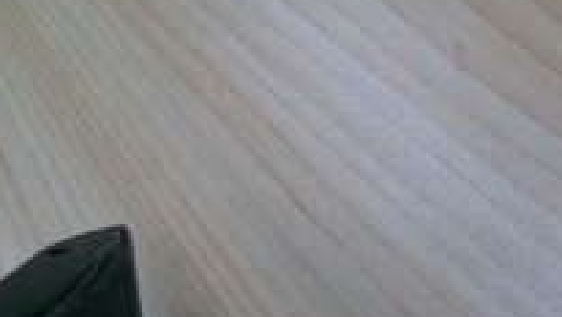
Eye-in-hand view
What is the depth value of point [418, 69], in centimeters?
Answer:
12.6
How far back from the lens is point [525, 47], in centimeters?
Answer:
12.6
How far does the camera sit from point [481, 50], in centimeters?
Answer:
12.6
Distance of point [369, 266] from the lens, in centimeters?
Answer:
10.4
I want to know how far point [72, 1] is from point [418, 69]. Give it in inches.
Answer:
3.2
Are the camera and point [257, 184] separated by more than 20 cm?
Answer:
no
